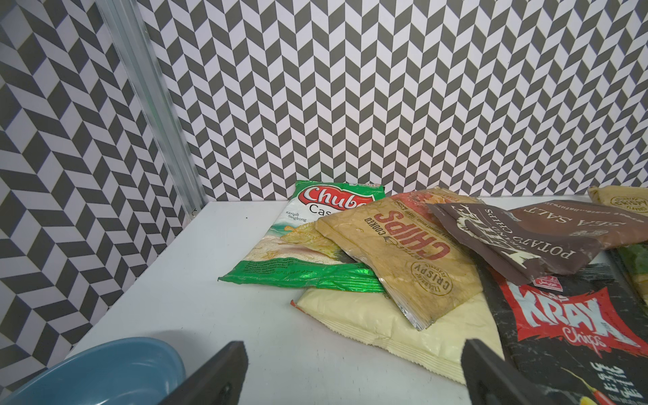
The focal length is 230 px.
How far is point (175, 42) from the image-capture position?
14.40 inches

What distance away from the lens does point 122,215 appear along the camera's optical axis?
360 millimetres

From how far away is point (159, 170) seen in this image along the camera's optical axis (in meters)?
0.437

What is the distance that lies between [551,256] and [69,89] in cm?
60.8

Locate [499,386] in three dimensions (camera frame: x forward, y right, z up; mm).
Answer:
(66, 48, -49)

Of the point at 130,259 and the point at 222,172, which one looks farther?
the point at 222,172

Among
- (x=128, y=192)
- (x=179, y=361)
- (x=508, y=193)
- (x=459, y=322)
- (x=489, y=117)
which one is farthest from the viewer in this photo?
(x=508, y=193)

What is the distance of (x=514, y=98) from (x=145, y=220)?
2.320 ft

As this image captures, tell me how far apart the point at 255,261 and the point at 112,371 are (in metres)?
0.158

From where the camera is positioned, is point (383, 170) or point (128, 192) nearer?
point (128, 192)

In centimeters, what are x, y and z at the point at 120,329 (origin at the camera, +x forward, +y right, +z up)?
(25.6, -24.5, -12.5)

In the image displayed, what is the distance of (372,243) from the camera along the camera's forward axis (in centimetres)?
30.0

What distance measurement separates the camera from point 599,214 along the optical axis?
1.139ft

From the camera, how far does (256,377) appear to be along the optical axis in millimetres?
211

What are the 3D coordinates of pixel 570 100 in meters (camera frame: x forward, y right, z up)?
(0.428, 0.442, 0.198)

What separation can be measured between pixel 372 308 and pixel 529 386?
187 millimetres

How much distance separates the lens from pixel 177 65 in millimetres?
383

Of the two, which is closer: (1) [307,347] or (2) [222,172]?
(1) [307,347]

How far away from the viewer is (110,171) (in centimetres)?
34.0

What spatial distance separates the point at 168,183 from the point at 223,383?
1.642 feet

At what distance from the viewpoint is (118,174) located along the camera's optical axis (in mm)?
352

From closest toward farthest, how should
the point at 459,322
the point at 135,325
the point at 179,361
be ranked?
the point at 179,361 < the point at 459,322 < the point at 135,325

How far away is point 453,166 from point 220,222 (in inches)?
18.98

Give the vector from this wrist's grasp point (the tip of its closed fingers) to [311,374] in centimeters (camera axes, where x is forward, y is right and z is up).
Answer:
(11.7, -2.4, -9.3)

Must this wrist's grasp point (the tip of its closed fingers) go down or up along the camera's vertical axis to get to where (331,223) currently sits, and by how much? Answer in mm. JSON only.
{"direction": "up", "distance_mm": 32}

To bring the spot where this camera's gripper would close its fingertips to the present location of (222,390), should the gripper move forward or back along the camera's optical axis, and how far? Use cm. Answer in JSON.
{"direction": "back", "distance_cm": 1.9}

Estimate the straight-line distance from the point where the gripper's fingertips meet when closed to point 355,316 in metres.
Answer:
0.154
